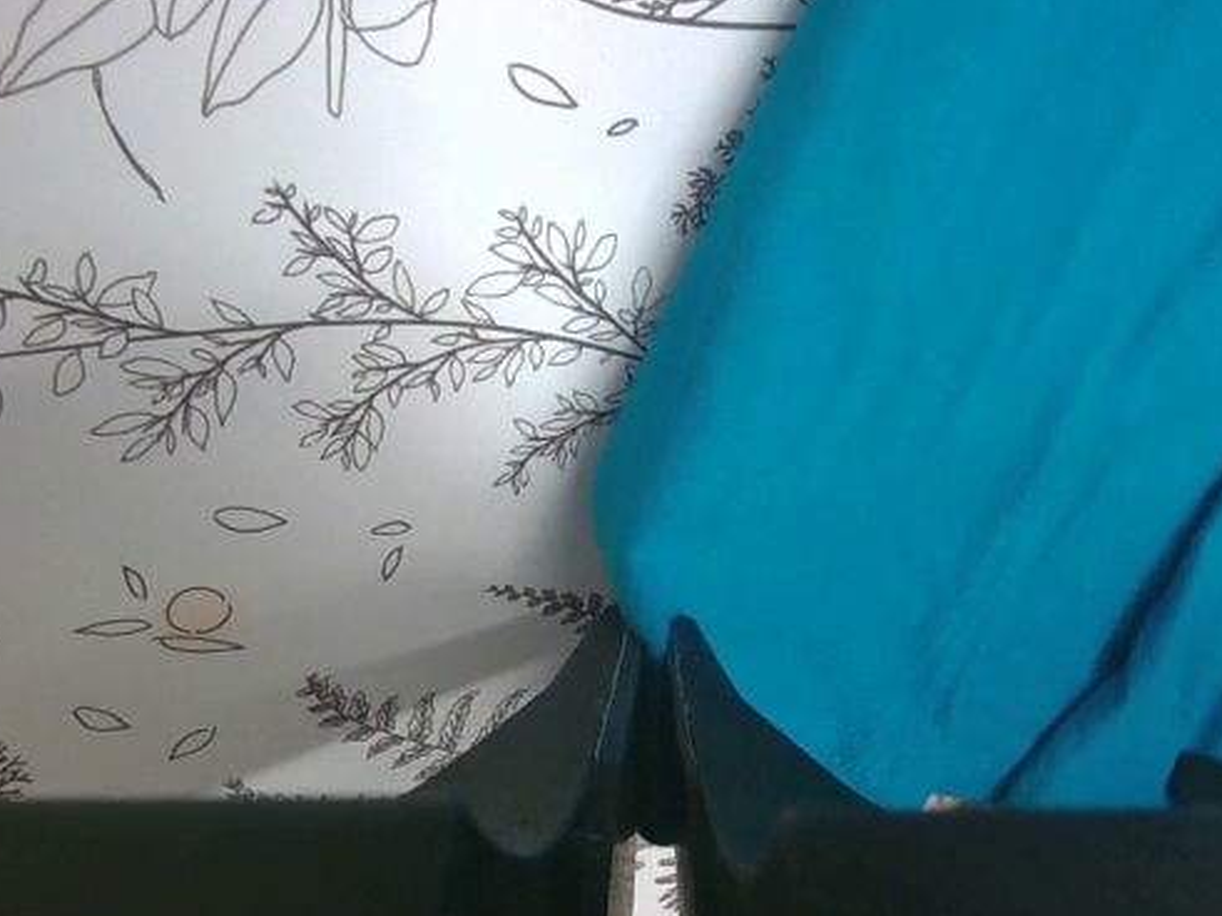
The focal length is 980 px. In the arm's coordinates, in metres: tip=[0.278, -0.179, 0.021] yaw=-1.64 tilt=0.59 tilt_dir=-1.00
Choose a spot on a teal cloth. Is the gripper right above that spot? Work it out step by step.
Teal cloth: pixel (1044, 429)
Going straight down, the gripper lands at: (648, 632)
Offset right in the image ≈ 0.079 m
Offset up in the image ≈ 0.016 m
Image right, in the arm's axes = (cos(yaw), sin(yaw)) = (cos(-1.64), sin(-1.64)) = (-0.069, -0.998)
Image up, in the arm's axes = (-sin(yaw), cos(yaw)) = (0.998, -0.069)
Move = offset right × image right + offset up × image up = 0.079 × (-0.069, -0.998) + 0.016 × (0.998, -0.069) = (0.011, -0.080) m
Goal = tip + move = (0.278, -0.179) + (0.011, -0.080) = (0.289, -0.259) m
Distance to move = √(0.011² + (-0.080)²) = 0.081 m
Lined up (within 0.02 m)? 0.081 ≥ 0.02, so no
